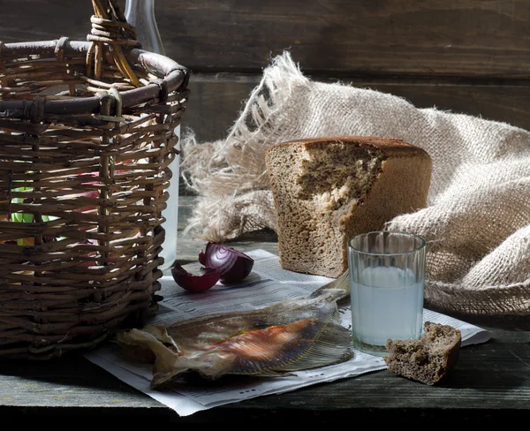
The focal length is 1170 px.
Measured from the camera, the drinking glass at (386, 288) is 93.0 cm away.
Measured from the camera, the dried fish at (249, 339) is 93.0 cm away.
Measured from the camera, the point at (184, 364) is 87.1 cm away.
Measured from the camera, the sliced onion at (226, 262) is 110.9 cm away.
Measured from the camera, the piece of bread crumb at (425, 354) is 90.3 cm away.
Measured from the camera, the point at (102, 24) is 99.0 cm away.
